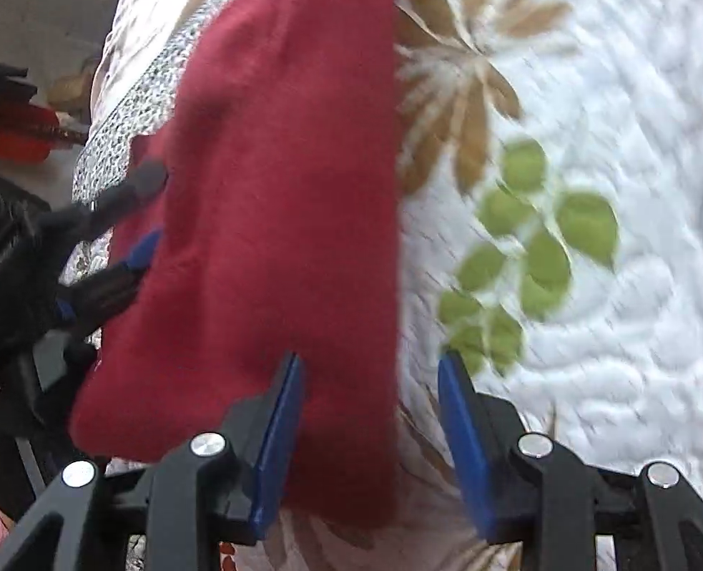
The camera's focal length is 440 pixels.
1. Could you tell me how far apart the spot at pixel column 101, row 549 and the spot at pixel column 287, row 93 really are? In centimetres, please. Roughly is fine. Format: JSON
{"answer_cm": 17}
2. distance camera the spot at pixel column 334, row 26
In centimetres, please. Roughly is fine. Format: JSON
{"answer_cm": 17}
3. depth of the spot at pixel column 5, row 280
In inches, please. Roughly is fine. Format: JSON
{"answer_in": 7}
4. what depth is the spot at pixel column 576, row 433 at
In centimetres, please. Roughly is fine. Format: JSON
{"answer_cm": 12}
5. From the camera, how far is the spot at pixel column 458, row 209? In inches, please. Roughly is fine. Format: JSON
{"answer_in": 7}
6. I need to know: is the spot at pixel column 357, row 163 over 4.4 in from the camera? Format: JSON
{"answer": true}
